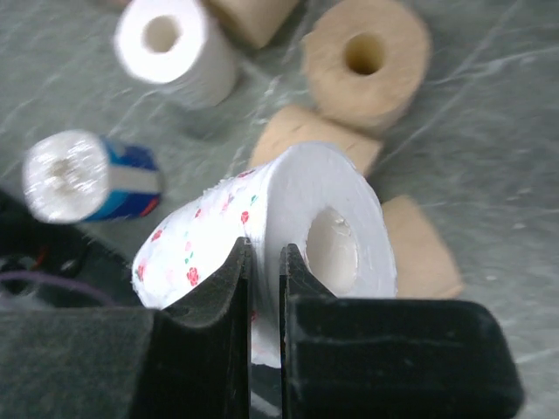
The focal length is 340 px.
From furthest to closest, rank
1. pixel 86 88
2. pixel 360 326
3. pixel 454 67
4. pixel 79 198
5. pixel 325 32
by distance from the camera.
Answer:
pixel 86 88, pixel 454 67, pixel 79 198, pixel 325 32, pixel 360 326

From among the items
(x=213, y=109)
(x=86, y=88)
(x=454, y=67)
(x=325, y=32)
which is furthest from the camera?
(x=86, y=88)

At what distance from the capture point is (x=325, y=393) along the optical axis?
0.030m

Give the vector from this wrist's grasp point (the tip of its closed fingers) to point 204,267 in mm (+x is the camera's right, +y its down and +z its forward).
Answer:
(-35, 11, 9)

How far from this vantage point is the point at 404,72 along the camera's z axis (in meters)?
0.310

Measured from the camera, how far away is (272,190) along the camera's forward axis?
0.145 meters

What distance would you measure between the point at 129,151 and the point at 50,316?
0.428m

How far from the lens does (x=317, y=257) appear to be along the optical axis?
18.1 cm

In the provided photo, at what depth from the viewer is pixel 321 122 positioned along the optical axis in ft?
1.119

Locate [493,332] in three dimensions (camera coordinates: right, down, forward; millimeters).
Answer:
(21, 12, 34)

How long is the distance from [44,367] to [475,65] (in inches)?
18.69

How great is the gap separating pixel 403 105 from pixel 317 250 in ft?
0.661

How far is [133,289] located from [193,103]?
0.885ft

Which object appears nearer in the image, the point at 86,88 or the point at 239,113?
the point at 239,113

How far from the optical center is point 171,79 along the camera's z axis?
1.183 feet

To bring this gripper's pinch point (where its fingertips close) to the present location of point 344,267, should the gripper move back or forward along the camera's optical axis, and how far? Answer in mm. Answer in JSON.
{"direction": "forward", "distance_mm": 33}

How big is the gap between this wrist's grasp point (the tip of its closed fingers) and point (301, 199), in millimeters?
25

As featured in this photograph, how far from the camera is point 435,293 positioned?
0.310 meters

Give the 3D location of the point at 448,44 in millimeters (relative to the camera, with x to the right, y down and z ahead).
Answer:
(192, -192, 402)

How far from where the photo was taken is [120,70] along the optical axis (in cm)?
48.6

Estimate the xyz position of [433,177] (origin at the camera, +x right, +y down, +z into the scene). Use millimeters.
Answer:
(175, -35, 405)

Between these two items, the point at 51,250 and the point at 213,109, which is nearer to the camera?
the point at 213,109

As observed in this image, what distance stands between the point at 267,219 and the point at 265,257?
2.4 centimetres

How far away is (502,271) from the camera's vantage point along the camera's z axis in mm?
390

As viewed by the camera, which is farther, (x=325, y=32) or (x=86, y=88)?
(x=86, y=88)

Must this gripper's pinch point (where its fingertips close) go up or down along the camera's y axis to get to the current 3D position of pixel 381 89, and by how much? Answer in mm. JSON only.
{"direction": "up", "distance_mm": 125}

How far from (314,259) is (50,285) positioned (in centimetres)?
49.3
